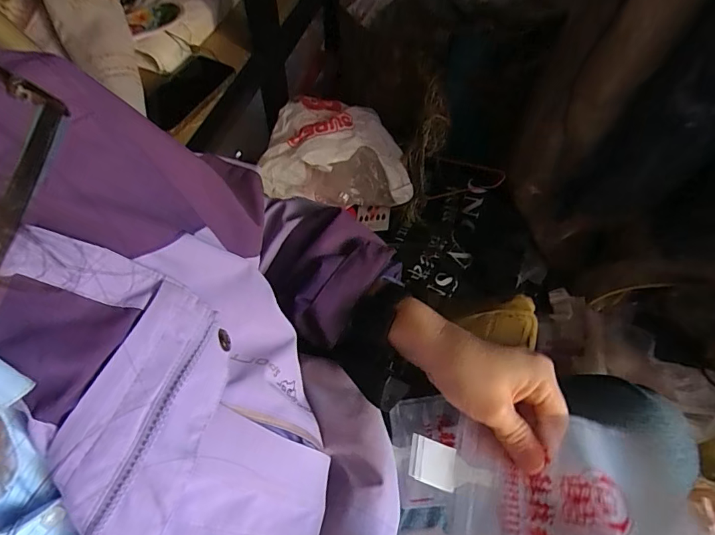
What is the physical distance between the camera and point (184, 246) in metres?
0.244

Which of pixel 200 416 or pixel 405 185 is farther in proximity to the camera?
pixel 405 185

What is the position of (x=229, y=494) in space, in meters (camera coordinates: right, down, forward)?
(-0.074, 0.132, 0.256)

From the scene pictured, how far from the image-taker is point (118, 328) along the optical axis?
0.211 metres

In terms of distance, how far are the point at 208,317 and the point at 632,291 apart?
81.9 centimetres

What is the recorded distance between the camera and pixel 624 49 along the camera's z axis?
50.2 centimetres

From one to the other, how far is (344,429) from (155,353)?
19.8 cm

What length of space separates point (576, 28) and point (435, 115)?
0.245m

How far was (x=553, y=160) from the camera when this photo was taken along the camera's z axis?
685 mm

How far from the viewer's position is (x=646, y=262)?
32.21 inches

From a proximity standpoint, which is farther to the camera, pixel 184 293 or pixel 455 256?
pixel 455 256

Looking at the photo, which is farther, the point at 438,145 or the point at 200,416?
the point at 438,145

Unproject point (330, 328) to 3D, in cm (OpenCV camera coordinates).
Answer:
(-2.3, 5.2, 37.1)

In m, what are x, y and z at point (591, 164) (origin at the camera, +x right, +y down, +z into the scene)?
(0.351, -0.155, 0.661)

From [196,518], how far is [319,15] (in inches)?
38.60

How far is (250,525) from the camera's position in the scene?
260 millimetres

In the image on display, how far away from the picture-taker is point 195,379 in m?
0.241

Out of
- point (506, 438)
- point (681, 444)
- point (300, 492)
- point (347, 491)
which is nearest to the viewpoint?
point (300, 492)

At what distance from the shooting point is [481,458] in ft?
1.038

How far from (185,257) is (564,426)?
0.906 ft

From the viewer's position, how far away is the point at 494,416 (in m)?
0.302

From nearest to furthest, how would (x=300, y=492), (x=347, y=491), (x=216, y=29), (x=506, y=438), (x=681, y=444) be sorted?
(x=300, y=492), (x=506, y=438), (x=347, y=491), (x=681, y=444), (x=216, y=29)

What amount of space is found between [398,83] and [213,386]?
78.8 centimetres
